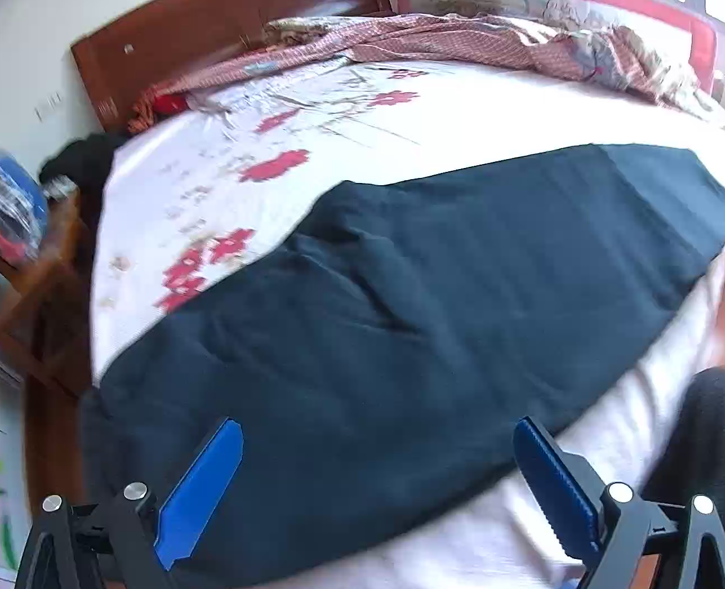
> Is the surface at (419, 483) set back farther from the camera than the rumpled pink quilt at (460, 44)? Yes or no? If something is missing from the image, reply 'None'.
No
